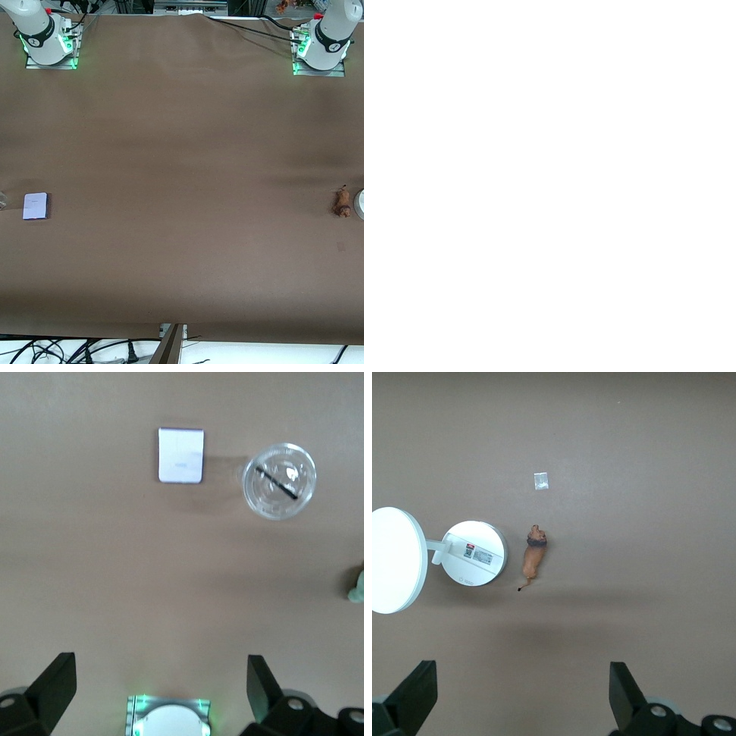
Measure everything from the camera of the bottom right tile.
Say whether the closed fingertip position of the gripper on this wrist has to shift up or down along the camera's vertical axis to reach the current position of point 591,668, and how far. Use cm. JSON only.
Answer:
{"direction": "down", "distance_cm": 15.3}

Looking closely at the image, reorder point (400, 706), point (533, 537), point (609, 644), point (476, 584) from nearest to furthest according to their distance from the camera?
point (400, 706) < point (533, 537) < point (476, 584) < point (609, 644)

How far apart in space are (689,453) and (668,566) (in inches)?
8.00

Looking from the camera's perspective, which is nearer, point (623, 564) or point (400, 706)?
point (400, 706)

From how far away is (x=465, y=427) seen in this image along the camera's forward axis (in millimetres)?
532

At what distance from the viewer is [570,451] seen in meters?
0.531

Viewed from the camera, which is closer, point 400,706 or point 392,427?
point 400,706

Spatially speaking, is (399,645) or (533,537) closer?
(533,537)

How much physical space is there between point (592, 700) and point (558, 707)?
6.6 centimetres

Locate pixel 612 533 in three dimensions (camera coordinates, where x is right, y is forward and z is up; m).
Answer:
(0.107, 0.540, 0.036)

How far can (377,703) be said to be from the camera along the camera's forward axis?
0.105m

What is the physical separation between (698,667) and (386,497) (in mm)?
671

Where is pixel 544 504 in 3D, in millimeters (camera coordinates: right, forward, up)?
(-18, 539, 91)

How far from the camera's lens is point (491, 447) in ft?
1.751

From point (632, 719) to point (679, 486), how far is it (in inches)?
19.64

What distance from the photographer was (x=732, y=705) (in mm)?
556

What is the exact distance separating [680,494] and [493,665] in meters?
0.473

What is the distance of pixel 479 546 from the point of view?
51.6 cm

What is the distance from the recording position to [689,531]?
1.758 ft

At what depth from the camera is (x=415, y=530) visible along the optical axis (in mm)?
298

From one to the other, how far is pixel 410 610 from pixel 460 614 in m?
0.101

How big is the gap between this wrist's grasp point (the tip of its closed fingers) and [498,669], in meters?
0.442

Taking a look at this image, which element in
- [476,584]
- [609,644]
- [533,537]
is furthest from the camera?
[609,644]

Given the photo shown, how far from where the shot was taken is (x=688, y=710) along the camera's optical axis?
559 mm

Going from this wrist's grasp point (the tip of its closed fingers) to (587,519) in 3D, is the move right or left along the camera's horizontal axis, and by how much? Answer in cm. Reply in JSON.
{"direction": "right", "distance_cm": 7.8}

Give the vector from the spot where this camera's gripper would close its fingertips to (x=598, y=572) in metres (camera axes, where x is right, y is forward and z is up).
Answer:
(0.099, 0.383, 0.030)

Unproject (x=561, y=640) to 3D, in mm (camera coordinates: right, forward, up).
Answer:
(13, 557, -165)
